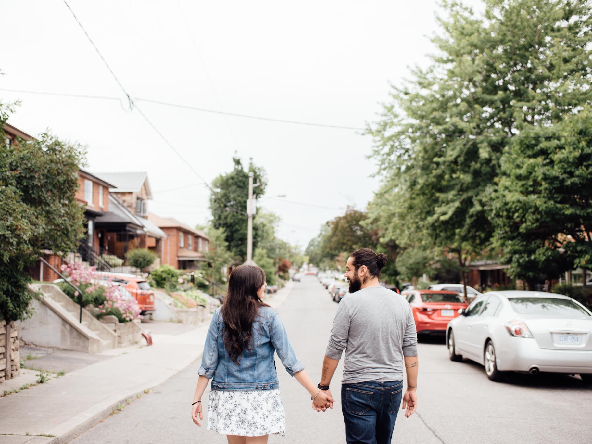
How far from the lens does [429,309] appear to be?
1506 centimetres

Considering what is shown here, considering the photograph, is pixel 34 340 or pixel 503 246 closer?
pixel 34 340

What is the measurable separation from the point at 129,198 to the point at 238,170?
11.0 m

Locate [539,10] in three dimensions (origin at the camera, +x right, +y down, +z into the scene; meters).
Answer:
(7.96, -6.91, 18.00)

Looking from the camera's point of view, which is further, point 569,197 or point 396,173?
point 396,173

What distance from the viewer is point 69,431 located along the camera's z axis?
593 centimetres

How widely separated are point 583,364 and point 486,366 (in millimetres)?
1645

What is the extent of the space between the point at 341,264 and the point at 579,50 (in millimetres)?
61240

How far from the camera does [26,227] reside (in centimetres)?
716

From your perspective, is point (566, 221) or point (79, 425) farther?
point (566, 221)

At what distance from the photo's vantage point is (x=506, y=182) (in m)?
14.9

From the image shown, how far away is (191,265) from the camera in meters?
51.6

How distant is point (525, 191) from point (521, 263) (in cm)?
258

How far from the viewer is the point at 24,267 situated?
968 cm

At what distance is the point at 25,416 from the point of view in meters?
6.51

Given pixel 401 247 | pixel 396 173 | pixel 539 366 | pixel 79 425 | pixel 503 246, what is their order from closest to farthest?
1. pixel 79 425
2. pixel 539 366
3. pixel 503 246
4. pixel 396 173
5. pixel 401 247

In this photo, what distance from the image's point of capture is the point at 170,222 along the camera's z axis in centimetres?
4811

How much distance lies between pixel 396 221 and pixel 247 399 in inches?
793

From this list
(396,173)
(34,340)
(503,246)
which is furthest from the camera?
(396,173)

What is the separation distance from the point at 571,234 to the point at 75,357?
12.3m

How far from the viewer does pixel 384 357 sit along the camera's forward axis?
12.3 feet

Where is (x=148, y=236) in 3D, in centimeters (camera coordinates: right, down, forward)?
(-1082, 105, 3993)

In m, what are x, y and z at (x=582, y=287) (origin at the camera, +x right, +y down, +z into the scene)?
(11.13, 2.54, 21.46)
